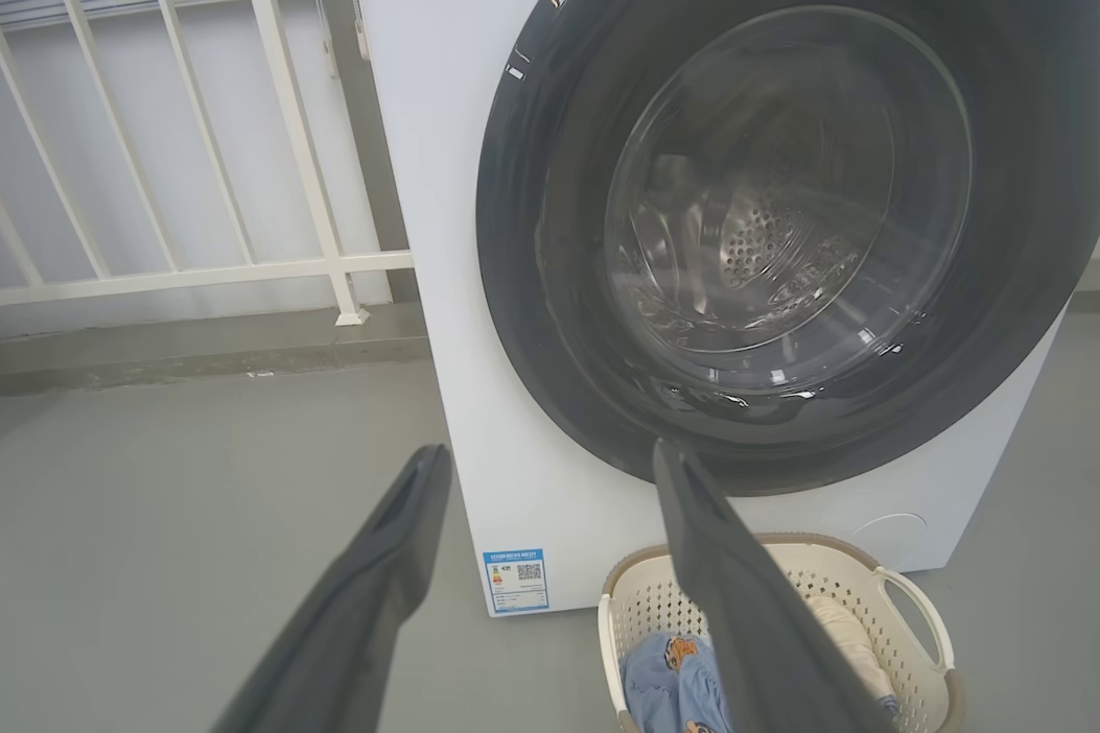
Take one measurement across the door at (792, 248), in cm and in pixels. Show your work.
Physical size: about 47.9 cm
Endpoints: (477, 248), (1093, 248)
Size in the image = 1093 - 477 = 616 px
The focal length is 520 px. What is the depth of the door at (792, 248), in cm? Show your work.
Distance = focal length * physical size / size in the image = 520 * 47.9 / 616 = 40.4 cm
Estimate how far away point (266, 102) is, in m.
1.06
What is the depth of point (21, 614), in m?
0.67
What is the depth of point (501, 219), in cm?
36.8
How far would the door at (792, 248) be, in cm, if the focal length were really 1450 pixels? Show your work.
Distance = focal length * physical size / size in the image = 1450 * 47.9 / 616 = 112.8 cm
